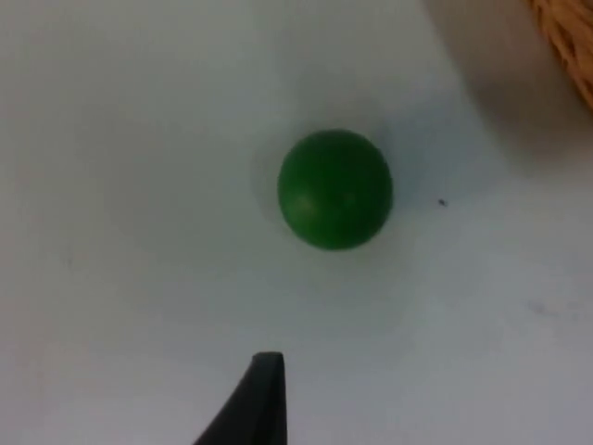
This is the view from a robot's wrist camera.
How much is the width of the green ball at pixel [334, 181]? 42 millimeters
